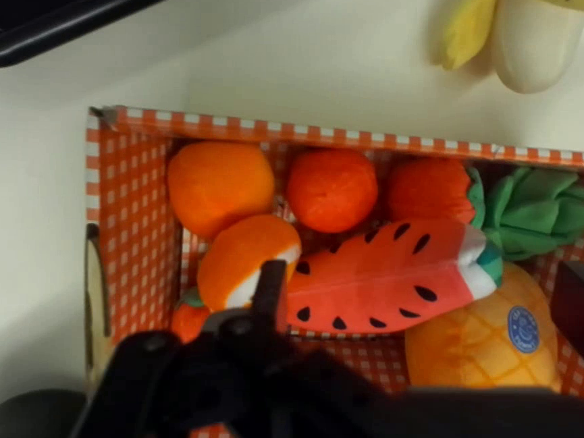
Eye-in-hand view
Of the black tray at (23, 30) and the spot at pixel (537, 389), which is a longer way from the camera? the black tray at (23, 30)
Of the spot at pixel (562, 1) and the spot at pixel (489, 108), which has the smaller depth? the spot at pixel (562, 1)
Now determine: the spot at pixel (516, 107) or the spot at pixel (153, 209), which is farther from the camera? the spot at pixel (516, 107)
